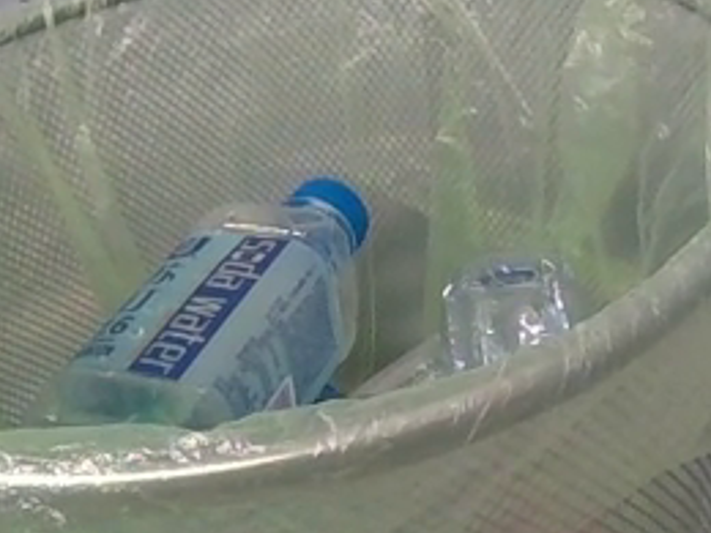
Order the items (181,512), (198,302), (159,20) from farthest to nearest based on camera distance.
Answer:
(159,20)
(198,302)
(181,512)

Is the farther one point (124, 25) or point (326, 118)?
point (326, 118)

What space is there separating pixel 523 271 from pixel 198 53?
13.7 cm

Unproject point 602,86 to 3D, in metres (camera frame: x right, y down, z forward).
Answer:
(0.072, -0.052, 0.310)

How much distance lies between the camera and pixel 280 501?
165 millimetres

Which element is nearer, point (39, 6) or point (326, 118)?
point (39, 6)

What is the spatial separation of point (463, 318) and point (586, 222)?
0.053 m

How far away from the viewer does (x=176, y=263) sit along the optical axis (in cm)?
33.9

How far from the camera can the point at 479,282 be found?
0.368 meters

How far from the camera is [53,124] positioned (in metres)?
0.365

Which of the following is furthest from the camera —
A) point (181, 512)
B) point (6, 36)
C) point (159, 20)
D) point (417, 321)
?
point (417, 321)

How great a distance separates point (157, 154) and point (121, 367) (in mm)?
116

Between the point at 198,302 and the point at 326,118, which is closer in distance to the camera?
the point at 198,302

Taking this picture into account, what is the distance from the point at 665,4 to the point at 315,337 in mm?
144

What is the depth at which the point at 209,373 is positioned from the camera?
29.3 cm

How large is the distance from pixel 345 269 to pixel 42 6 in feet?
0.431

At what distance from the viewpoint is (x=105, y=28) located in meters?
0.367

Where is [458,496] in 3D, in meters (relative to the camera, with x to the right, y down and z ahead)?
(0.017, 0.038, 0.175)

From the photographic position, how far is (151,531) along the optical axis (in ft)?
0.545

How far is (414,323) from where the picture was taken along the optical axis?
1.426 feet

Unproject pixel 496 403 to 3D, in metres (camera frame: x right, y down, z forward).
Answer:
(0.022, 0.021, 0.165)

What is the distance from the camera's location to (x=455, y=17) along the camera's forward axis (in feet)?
1.195
